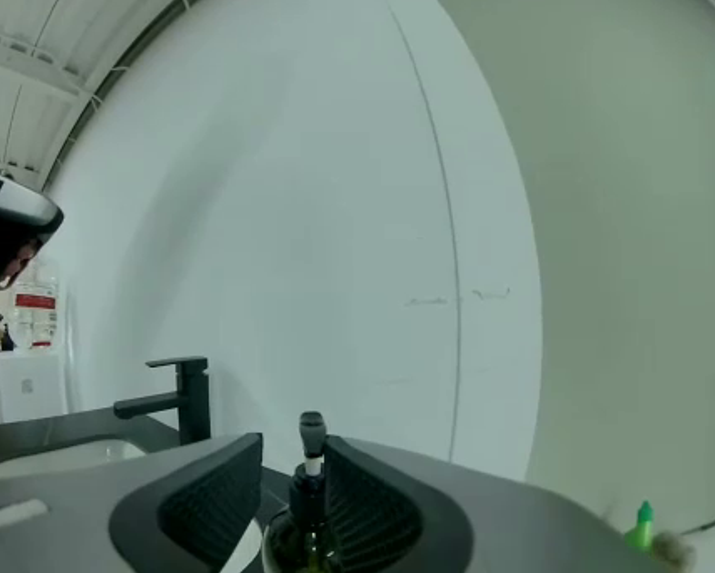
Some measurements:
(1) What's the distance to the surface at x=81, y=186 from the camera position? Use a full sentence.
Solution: The depth of the surface at x=81, y=186 is 37.7 in.
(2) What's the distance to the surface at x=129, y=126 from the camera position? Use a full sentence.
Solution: The depth of the surface at x=129, y=126 is 29.4 in.
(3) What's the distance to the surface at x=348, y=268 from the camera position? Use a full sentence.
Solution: The depth of the surface at x=348, y=268 is 13.4 in.
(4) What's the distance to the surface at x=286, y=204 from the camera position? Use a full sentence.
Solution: The depth of the surface at x=286, y=204 is 15.2 in.
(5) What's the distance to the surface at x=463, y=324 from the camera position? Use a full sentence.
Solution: The depth of the surface at x=463, y=324 is 11.3 in.
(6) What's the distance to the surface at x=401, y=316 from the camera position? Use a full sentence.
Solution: The depth of the surface at x=401, y=316 is 12.2 in.
